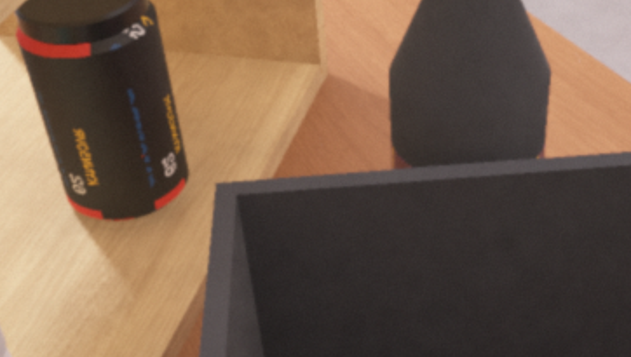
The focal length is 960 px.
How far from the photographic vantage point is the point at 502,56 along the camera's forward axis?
0.416m

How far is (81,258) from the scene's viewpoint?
624mm

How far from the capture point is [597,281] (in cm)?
45.4

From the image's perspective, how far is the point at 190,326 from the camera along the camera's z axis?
1.931ft

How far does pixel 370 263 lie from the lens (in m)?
0.444

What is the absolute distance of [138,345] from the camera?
559 mm

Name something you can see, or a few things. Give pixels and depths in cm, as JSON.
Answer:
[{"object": "jar", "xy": [103, 91], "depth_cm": 58.3}]
